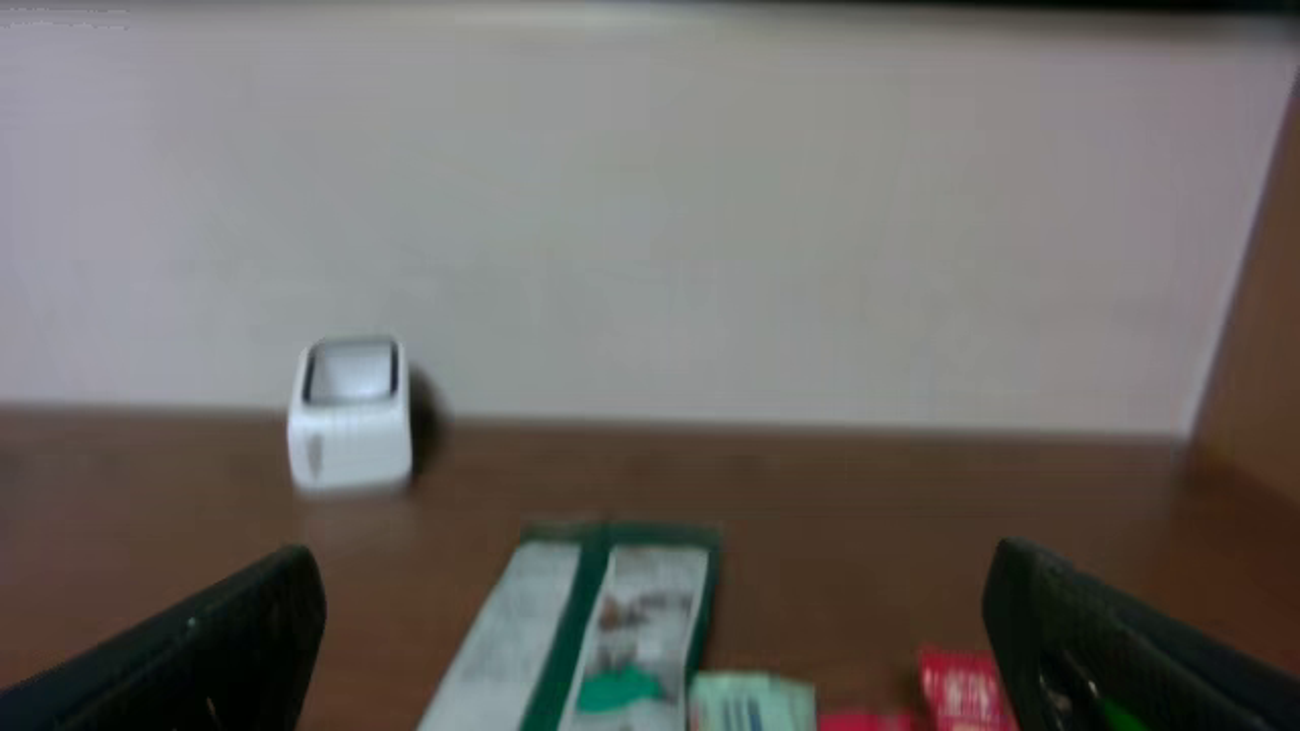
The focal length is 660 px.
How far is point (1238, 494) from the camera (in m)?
0.553
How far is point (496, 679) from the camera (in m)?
0.333
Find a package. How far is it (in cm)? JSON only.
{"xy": [575, 660], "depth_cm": 33.7}
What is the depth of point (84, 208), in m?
0.582
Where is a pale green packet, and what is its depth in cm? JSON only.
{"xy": [742, 701], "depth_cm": 30.2}
